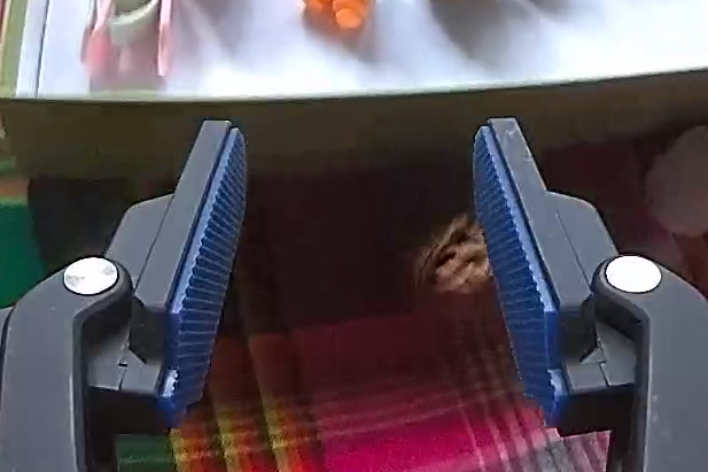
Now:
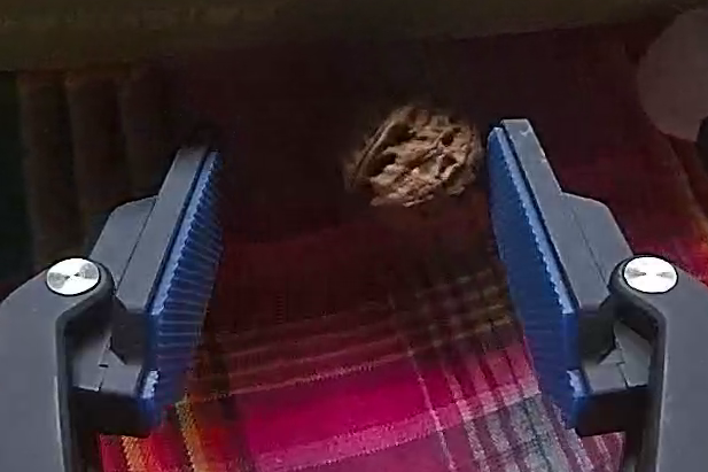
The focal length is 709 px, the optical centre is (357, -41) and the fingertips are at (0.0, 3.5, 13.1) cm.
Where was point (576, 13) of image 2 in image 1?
[598, 130]
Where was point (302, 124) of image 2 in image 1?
[377, 231]
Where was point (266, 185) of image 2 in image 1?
[347, 277]
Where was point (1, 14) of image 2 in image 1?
[130, 141]
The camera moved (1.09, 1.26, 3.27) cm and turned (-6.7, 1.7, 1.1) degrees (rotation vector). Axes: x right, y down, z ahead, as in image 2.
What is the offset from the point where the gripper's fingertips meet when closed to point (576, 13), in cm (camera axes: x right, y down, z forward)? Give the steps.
Same point in image 1: (598, 130)
Lens distortion: too large to triangulate
Depth ≈ 15.8 cm
Right of the camera = (x - centre x) * depth / focal length = (576 - 357) * 15.8 / 709 = 4.9 cm
Down from the camera = (y - centre y) * depth / focal length = (13 - (-41)) * 15.8 / 709 = 1.2 cm
From the fingertips = (right, down, depth) - fingertips = (4.9, 1.2, 15.8) - (0.0, 3.5, 13.1) = (4.9, -2.3, 2.7) cm
Between the fingers? no
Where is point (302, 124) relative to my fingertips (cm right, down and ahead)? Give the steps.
Same point in image 1: (377, 231)
Lens distortion: large, but it has little effect on this depth
Corrected for the turn = (377, 231) rotated by (6.7, -1.7, -1.1) degrees = (360, 139)
Shift in x = 360 - 302 = 58 px
Pixels from centre = 360 - 357 = 3 px
Depth = (focal length * move right - pixels from centre * move ahead) / shift = (709 * 1.09 - 3 * 3.27) / 58 = (772.81 - 9.81) / 58 = 763 / 58 = 13.2 cm
Right of the camera = (x - centre x) * depth / focal length = (302 - 357) * 13.2 / 709 = -1.0 cm
Down from the camera = (y - centre y) * depth / focal length = (124 - (-41)) * 13.2 / 709 = 3.1 cm
From the fingertips = (right, down, depth) - fingertips = (-1.0, 3.1, 13.2) - (0.0, 3.5, 13.1) = (-1.0, -0.4, 0.1) cm
Between the fingers? yes
